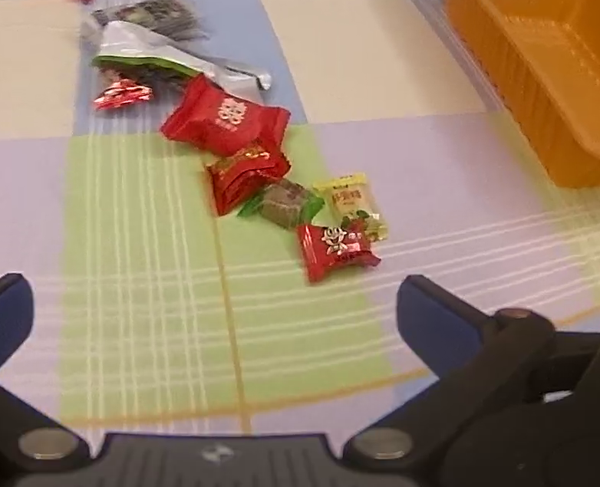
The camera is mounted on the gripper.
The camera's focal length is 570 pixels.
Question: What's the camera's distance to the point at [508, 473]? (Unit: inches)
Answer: 2.3 inches

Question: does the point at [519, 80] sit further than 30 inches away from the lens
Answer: nope

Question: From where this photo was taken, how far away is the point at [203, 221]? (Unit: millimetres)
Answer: 301 millimetres

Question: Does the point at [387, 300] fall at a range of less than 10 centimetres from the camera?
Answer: nope

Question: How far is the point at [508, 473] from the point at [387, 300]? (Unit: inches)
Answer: 9.3 inches

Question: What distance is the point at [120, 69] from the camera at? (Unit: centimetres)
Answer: 32.8 centimetres

